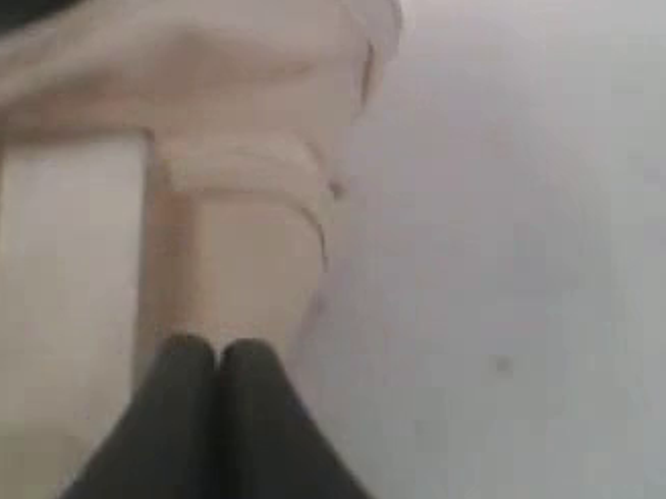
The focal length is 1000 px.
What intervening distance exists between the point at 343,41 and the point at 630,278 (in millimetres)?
173

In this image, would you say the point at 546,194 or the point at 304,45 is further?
the point at 546,194

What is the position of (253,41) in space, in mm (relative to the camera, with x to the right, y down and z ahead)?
(-22, -58, 278)

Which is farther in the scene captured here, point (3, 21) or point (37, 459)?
point (3, 21)

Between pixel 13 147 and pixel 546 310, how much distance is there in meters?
0.22

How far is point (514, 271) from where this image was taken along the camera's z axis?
0.41 m

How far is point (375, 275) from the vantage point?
41.1 cm

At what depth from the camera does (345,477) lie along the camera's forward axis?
8.8cm

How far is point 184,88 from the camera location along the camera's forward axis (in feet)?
0.90

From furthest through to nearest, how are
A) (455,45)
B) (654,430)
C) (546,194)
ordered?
(455,45) > (546,194) > (654,430)

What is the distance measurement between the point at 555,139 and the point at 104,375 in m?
0.30

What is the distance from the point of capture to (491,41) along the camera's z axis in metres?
0.56

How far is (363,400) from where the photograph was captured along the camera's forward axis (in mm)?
360

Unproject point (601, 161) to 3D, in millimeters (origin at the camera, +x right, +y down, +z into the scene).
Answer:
(120, -40, 467)

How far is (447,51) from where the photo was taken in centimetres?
55.3

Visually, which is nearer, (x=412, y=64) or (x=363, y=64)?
(x=363, y=64)

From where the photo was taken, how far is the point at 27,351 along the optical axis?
0.24 m

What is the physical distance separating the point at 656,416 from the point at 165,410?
0.937ft

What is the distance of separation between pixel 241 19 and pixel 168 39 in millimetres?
24

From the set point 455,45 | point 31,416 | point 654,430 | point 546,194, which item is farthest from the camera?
point 455,45

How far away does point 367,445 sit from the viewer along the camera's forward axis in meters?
0.34

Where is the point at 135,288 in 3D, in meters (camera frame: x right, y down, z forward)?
(-0.049, 0.010, 0.248)
